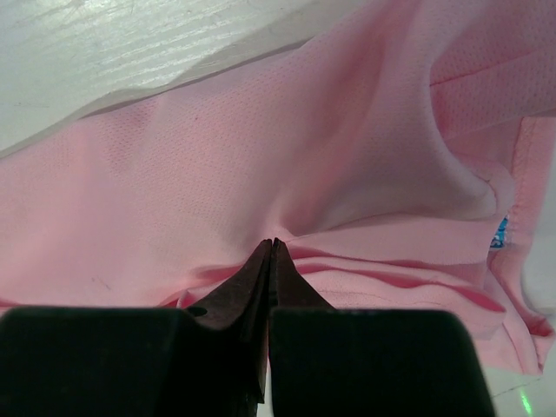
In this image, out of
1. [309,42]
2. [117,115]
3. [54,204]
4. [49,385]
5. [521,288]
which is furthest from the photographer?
[521,288]

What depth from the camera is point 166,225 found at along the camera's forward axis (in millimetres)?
143

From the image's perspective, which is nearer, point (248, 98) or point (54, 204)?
point (248, 98)

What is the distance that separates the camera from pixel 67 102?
0.129 m

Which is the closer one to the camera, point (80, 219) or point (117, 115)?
point (117, 115)

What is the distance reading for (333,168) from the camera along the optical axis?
0.395ft

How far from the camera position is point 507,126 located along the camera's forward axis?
0.123 m

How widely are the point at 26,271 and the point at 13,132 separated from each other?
3.45 inches

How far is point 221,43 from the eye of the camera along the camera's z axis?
0.363 feet

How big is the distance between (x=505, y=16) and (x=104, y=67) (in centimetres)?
12.4

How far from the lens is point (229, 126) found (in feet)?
0.377

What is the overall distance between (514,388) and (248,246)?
245 millimetres

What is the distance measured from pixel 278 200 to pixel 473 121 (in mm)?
74

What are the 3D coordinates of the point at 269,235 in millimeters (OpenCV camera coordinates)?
(-7, 13, 152)

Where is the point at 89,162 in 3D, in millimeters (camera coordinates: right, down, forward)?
(-79, -18, 137)

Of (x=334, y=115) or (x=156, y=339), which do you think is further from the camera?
(x=334, y=115)

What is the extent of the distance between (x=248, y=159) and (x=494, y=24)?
8.2 cm

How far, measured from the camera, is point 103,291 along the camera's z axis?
0.181 metres

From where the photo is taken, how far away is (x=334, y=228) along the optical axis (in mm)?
154

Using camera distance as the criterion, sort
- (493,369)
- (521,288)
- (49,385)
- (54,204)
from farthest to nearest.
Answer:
(493,369) > (521,288) > (54,204) > (49,385)

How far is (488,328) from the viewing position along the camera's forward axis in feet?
0.545

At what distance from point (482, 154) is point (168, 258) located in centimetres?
13.8

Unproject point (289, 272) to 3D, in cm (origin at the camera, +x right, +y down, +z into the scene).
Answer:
(0.1, 2.0, 10.5)
